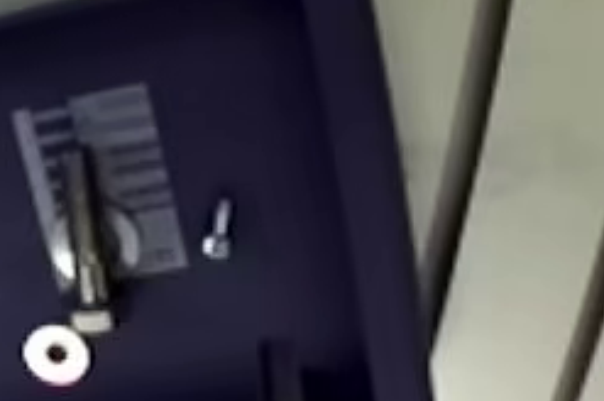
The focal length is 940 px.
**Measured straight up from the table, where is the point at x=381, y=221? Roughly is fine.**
31 mm

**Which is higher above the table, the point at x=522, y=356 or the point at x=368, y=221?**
the point at x=368, y=221

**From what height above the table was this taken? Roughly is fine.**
239 mm

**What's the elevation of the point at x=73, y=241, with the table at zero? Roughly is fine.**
15 mm

